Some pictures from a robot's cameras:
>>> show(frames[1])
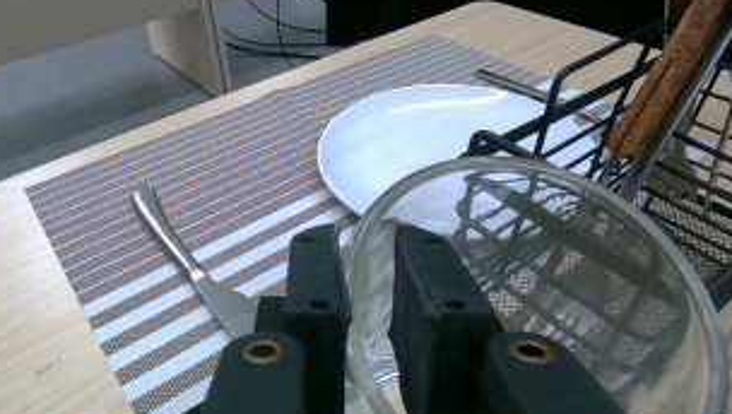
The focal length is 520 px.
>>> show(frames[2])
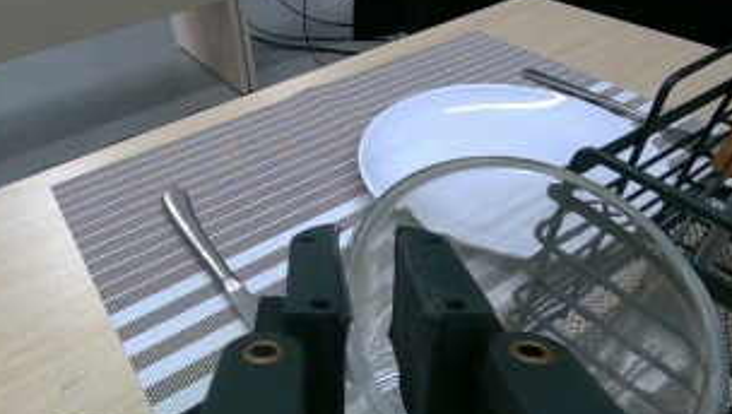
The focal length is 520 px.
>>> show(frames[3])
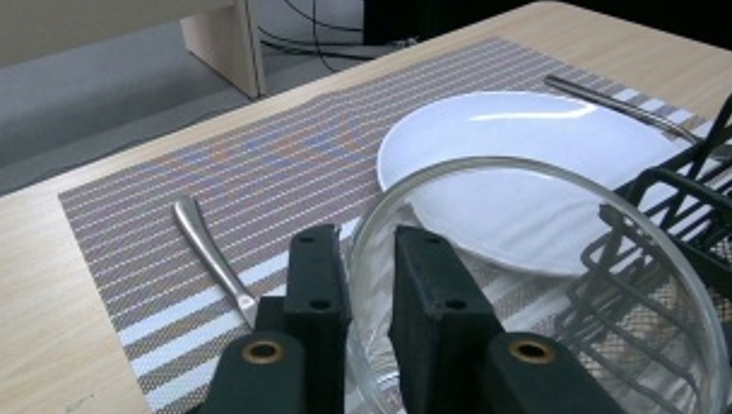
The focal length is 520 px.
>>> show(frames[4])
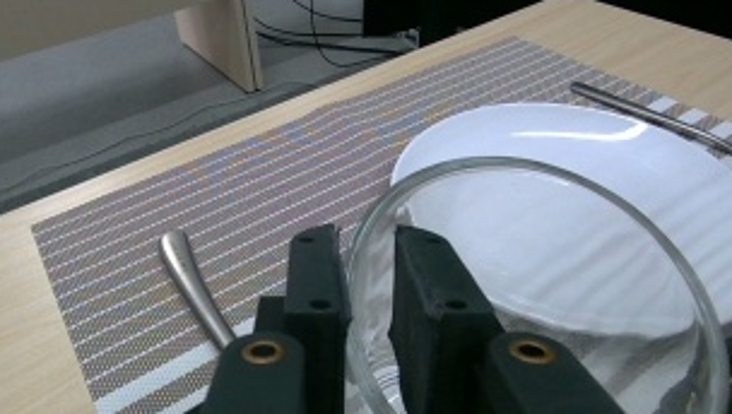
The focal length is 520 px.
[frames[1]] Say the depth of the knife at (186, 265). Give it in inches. 12.4 inches
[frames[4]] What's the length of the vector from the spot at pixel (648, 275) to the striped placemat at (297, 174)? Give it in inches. 9.7 inches
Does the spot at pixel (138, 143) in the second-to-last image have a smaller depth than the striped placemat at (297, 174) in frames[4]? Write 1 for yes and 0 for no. 0
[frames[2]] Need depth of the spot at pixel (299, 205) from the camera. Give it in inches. 13.9 inches
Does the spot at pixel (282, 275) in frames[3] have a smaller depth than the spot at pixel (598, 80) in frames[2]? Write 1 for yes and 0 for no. 1
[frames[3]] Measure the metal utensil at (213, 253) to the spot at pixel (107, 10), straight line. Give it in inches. 54.7 inches
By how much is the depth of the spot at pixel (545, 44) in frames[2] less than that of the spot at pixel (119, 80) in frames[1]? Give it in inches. 56.5 inches
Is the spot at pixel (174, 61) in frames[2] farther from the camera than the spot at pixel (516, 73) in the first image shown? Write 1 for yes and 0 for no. 1
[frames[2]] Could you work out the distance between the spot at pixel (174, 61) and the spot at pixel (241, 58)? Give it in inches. 18.5 inches
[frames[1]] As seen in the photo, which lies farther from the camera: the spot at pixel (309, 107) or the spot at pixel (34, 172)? The spot at pixel (309, 107)
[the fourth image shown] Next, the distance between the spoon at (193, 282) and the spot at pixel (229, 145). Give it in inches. 5.4 inches
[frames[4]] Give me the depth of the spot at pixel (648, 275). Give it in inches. 5.8 inches
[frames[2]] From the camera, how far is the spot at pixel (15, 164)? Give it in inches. 59.4 inches
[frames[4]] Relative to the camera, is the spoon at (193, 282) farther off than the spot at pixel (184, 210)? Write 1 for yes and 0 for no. 0
